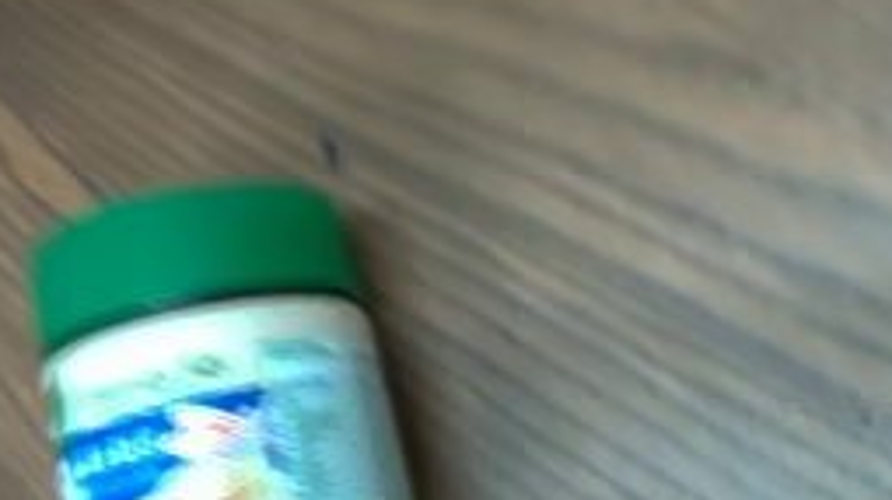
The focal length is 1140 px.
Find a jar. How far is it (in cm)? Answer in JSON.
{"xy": [232, 477], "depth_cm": 20.7}
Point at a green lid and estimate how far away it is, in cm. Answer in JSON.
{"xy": [218, 239], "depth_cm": 21.9}
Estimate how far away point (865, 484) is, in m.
0.23
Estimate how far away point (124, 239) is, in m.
0.22
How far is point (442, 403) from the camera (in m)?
0.26
